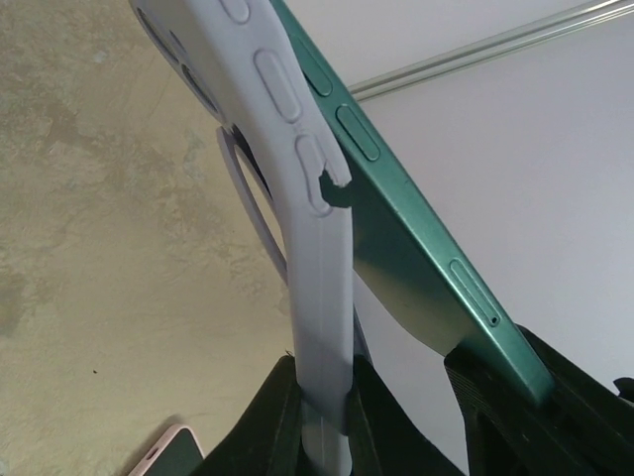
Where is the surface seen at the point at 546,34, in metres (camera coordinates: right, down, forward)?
(0.392, -0.353, 0.659)

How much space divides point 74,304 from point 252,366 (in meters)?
0.214

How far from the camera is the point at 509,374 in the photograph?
0.093 m

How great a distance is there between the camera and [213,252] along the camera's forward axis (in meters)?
0.403

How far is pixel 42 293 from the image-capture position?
243 millimetres

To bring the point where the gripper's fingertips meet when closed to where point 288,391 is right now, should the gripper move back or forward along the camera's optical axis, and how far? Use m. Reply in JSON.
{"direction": "back", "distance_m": 0.024}

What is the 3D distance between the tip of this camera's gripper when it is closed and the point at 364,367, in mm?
18

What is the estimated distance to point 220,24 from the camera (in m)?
0.062

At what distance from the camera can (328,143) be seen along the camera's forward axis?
0.217ft

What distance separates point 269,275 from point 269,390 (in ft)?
1.401

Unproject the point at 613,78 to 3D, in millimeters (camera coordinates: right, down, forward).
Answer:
(487, -264, 631)

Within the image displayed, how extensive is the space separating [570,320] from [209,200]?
60.6 cm

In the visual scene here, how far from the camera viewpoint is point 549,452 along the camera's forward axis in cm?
9.0

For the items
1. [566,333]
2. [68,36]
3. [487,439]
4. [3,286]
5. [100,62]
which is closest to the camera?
[487,439]

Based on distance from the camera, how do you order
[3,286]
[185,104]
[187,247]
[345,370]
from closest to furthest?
1. [345,370]
2. [3,286]
3. [187,247]
4. [185,104]

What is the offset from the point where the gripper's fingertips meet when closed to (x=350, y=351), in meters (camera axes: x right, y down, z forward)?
(0.005, -0.012, -0.021)

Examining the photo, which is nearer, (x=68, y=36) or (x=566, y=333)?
(x=68, y=36)

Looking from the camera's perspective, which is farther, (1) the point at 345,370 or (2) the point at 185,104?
(2) the point at 185,104

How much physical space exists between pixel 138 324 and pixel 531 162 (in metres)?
0.666

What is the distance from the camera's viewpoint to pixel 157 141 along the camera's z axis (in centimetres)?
35.7

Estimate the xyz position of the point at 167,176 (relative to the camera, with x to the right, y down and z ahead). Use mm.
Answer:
(-142, -59, 363)

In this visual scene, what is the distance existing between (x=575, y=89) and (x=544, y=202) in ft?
0.649

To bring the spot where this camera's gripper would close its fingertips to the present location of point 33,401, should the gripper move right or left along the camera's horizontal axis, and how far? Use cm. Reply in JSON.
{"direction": "left", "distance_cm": 17.1}

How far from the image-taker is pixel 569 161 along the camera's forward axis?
65.0cm

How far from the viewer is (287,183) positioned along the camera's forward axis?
0.220 ft

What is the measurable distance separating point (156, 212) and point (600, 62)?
734mm

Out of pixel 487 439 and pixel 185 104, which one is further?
pixel 185 104
